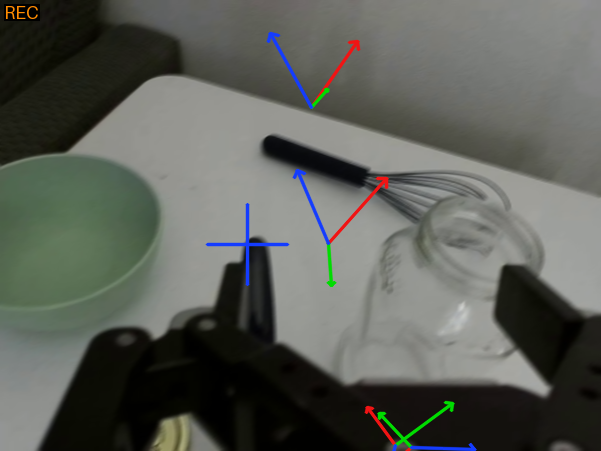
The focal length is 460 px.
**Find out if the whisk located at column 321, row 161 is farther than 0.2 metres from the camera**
Yes.

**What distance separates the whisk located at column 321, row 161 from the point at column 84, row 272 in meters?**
0.260 metres.

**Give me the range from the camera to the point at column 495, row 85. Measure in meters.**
0.698 metres.

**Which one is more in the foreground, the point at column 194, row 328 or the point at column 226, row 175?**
The point at column 194, row 328.

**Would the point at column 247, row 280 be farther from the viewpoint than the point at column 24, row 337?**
No.

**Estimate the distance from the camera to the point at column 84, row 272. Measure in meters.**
0.364 metres.

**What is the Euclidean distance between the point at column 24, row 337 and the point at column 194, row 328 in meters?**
0.288 metres.

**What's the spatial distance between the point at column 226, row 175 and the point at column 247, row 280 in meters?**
0.352 metres.

